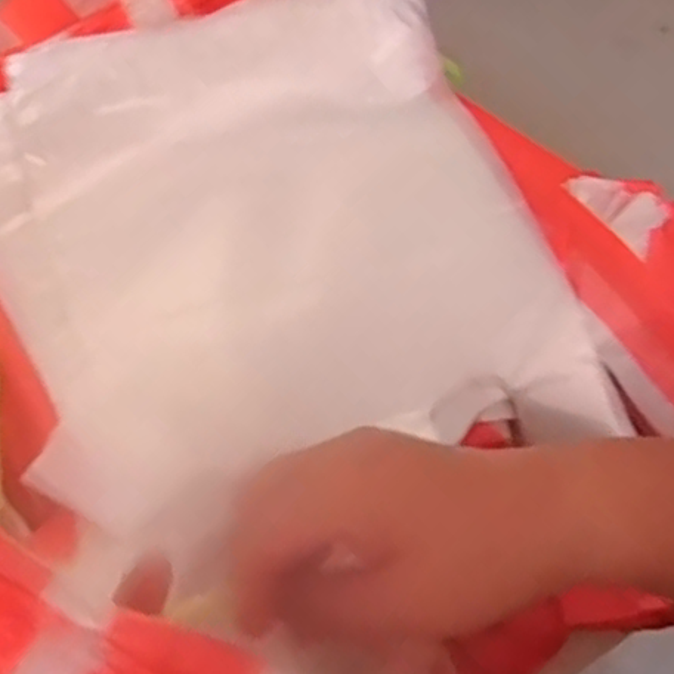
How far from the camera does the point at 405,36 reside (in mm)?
538

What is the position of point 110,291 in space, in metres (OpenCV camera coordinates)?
(-0.128, -0.028, 0.481)

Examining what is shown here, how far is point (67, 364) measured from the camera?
0.467m

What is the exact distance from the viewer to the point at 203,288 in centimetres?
48.3

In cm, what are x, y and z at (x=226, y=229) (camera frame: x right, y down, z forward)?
(-6.4, -6.4, 48.7)

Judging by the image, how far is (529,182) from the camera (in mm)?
505

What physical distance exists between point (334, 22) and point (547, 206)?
181 mm

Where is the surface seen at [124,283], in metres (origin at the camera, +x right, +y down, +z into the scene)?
(-0.120, -0.033, 0.483)

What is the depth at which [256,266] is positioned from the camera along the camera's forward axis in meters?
0.485

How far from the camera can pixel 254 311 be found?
480mm

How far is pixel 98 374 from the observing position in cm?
46.7

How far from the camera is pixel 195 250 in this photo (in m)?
0.486

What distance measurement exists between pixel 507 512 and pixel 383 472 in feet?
0.161

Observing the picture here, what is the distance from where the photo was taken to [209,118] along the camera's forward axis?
19.54 inches

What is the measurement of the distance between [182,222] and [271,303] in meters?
0.071
